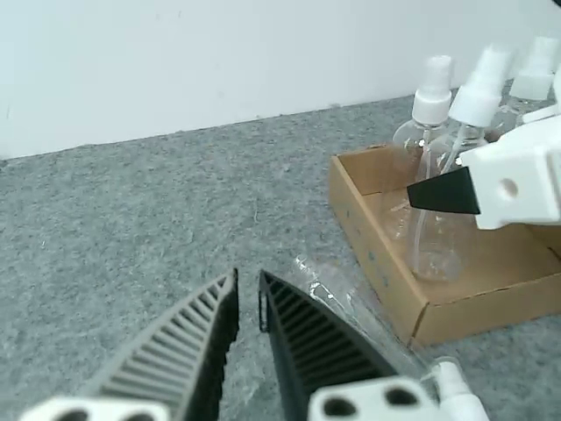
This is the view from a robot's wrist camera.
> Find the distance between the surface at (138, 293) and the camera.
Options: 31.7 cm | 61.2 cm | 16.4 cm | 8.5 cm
31.7 cm
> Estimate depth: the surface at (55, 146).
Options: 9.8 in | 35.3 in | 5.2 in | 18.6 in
18.6 in
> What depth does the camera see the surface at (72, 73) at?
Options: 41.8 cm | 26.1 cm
41.8 cm
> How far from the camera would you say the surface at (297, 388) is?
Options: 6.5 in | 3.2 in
3.2 in
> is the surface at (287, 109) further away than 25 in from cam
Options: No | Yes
No
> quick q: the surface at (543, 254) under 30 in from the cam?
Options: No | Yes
Yes
